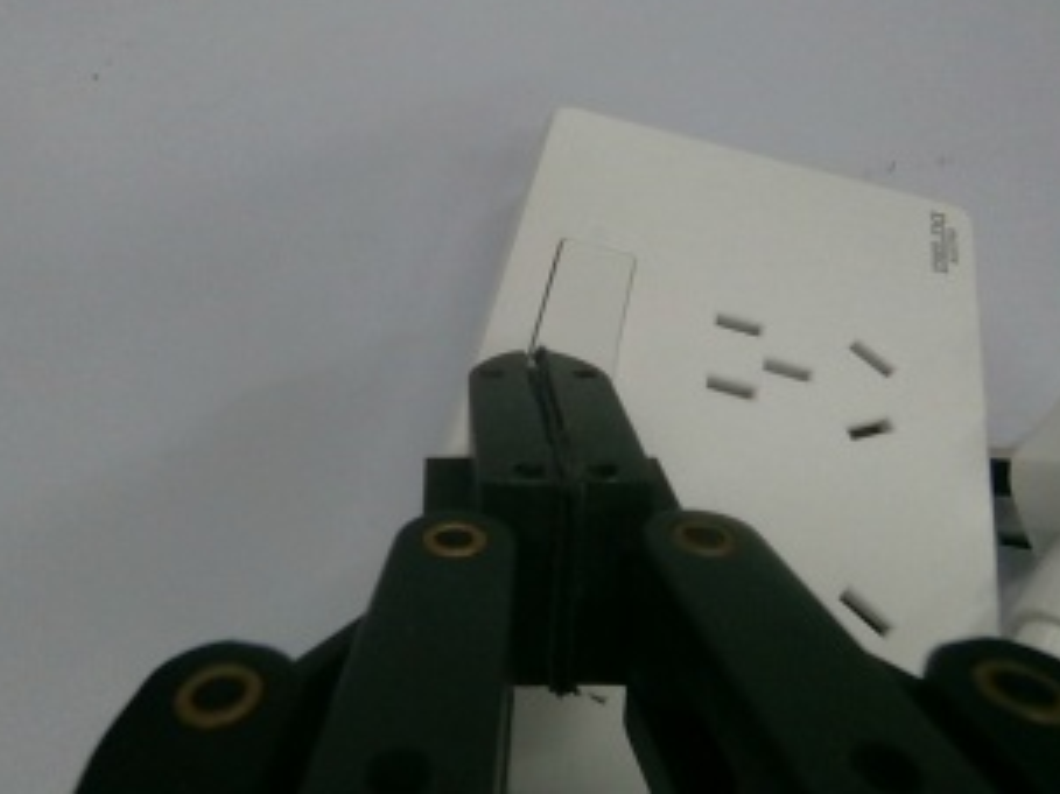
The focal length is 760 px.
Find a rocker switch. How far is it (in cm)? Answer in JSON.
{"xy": [585, 299], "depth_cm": 13.2}
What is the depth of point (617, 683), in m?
0.080
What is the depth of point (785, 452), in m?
0.121
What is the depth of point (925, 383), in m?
0.129
